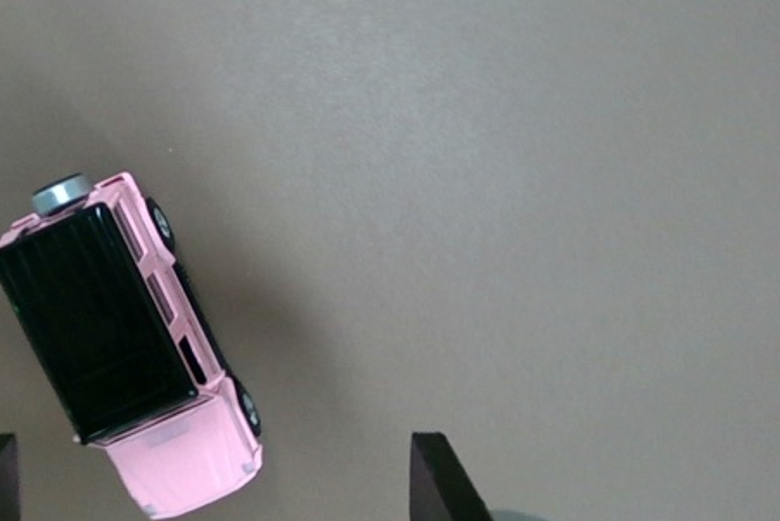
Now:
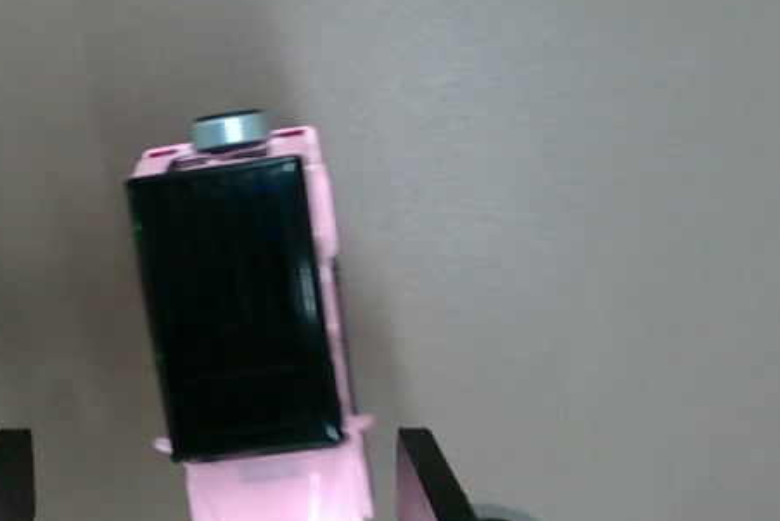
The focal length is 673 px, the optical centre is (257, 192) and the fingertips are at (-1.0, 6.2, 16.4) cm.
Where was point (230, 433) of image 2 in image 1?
[115, 411]
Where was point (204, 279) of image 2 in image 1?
[64, 309]
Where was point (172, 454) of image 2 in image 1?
[81, 442]
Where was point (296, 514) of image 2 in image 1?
[197, 461]
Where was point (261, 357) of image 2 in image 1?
[121, 352]
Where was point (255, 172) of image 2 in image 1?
[75, 222]
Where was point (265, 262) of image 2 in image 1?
[102, 285]
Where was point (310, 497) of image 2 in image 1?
[203, 445]
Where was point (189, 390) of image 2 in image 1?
[77, 390]
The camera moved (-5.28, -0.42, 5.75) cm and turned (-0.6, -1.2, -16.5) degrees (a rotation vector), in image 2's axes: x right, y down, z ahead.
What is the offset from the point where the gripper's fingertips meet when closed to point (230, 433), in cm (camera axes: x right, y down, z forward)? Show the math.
Same point in image 1: (115, 411)
Lens distortion: small
Without the rotation = (115, 411) rotated by (0.6, 1.2, 16.5) degrees = (75, 355)
Shift in x = 75 - 230 = -155 px
Pixels from centre = 75 - 257 = -182 px
Depth = (focal length * move right - pixels from centre * move ahead) / shift = (673 * (-5.28) - (-182) * 5.75) / (-155) = (-3553.44 - (-1046.5)) / (-155) = -2506.94 / (-155) = 16.2 cm
Right of the camera = (x - centre x) * depth / focal length = (230 - 257) * 16.2 / 673 = -0.6 cm
Down from the camera = (y - centre y) * depth / focal length = (433 - 192) * 16.2 / 673 = 5.8 cm
Offset = (right, down, depth) - fingertips = (-0.6, 5.8, 16.2) - (-1.0, 6.2, 16.4) = (0.4, -0.4, -0.2) cm
Between the fingers? yes
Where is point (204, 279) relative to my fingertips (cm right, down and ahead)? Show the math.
Same point in image 1: (64, 309)
Lens distortion: small
Without the rotation = (64, 309) rotated by (0.6, 1.2, 16.5) degrees = (55, 244)
Shift in x = 55 - 204 = -149 px
Pixels from centre = 55 - 257 = -202 px
Depth = (focal length * move right - pixels from centre * move ahead) / shift = (673 * (-5.28) - (-202) * 5.75) / (-149) = (-3553.44 - (-1161.5)) / (-149) = -2391.94 / (-149) = 16.1 cm
Right of the camera = (x - centre x) * depth / focal length = (204 - 257) * 16.1 / 673 = -1.3 cm
Down from the camera = (y - centre y) * depth / focal length = (279 - 192) * 16.1 / 673 = 2.1 cm
Offset = (right, down, depth) - fingertips = (-1.3, 2.1, 16.1) - (-1.0, 6.2, 16.4) = (-0.3, -4.1, -0.3) cm
Between the fingers? no
